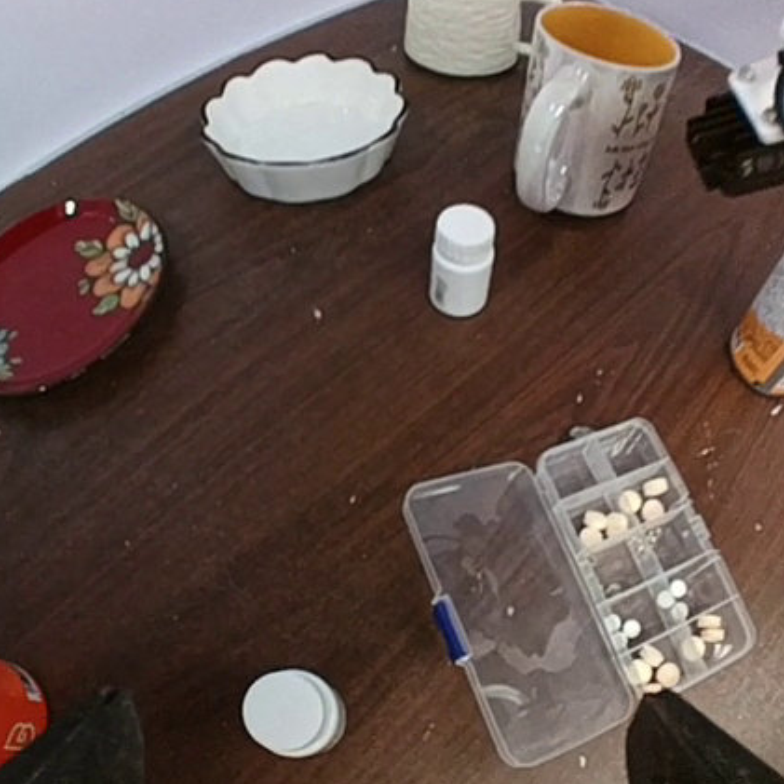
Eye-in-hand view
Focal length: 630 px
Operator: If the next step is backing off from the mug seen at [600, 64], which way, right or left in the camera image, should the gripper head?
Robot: left
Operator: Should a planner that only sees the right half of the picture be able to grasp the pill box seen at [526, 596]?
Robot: yes
